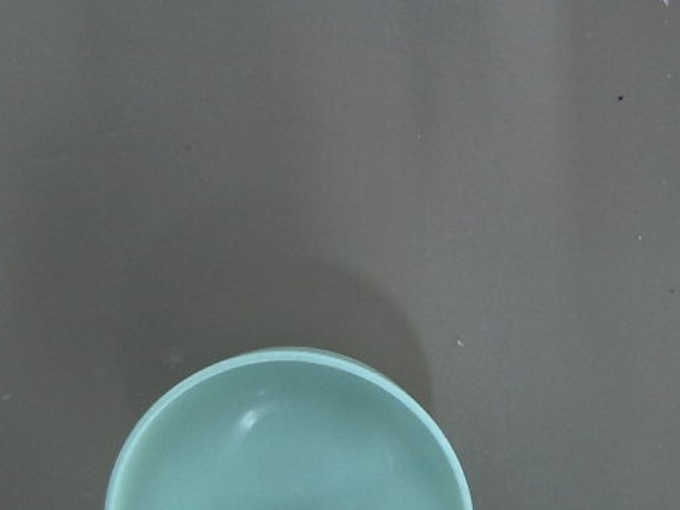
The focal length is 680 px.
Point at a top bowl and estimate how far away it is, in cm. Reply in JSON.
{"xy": [283, 451], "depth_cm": 29.9}
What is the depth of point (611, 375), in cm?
29.7
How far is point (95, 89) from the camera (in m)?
0.29
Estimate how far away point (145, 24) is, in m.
0.29
